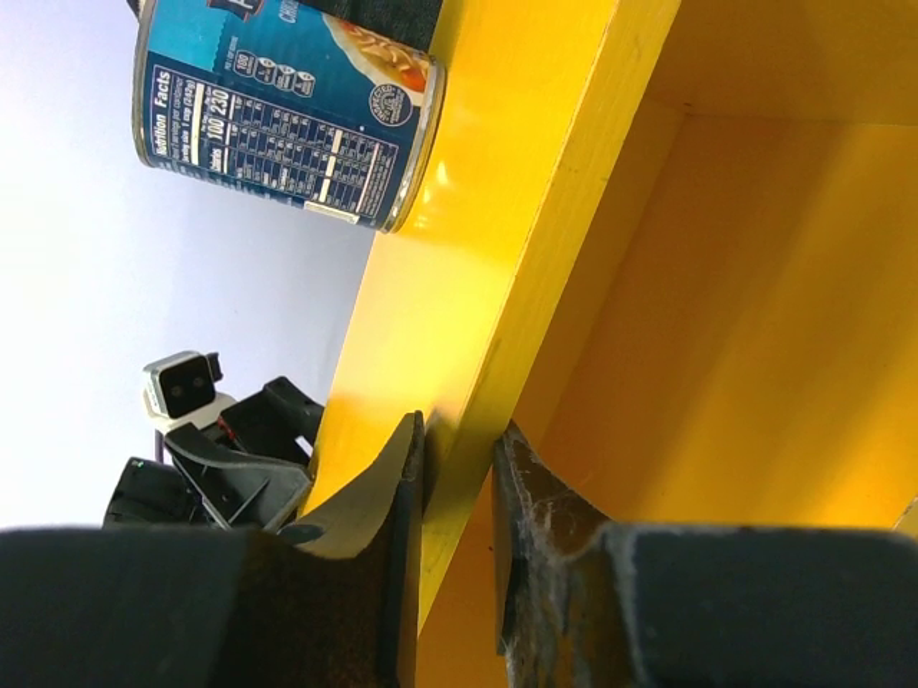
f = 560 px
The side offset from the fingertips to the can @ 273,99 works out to 76 mm to the left.
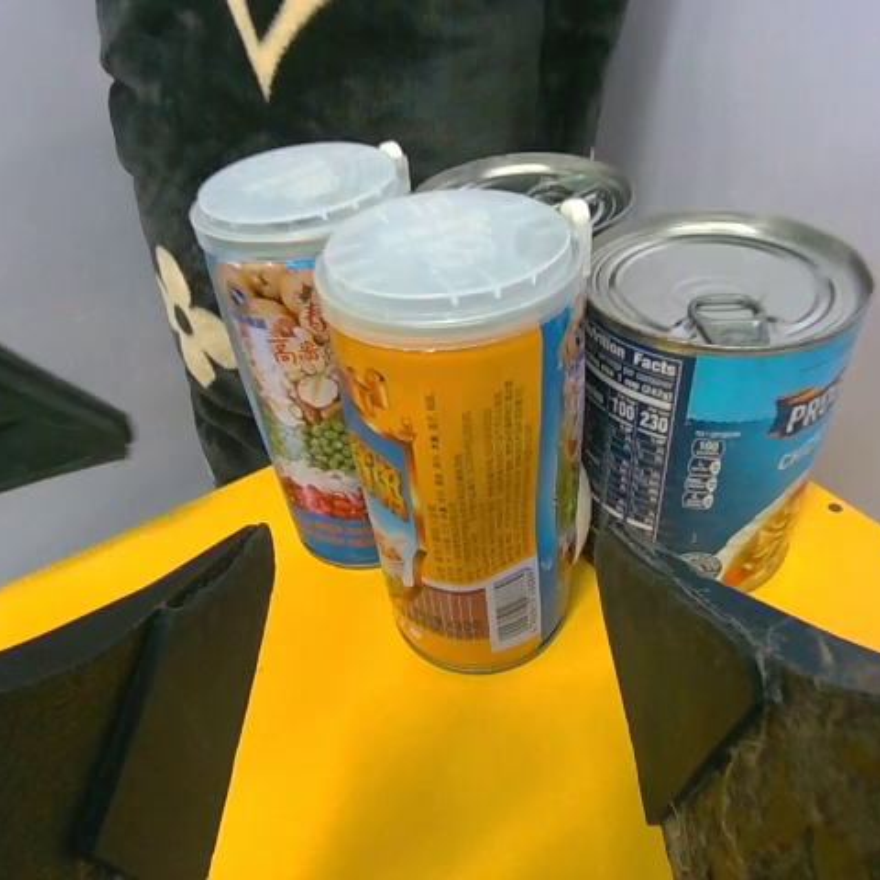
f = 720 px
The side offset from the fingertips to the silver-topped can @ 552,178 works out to 45 mm to the right.
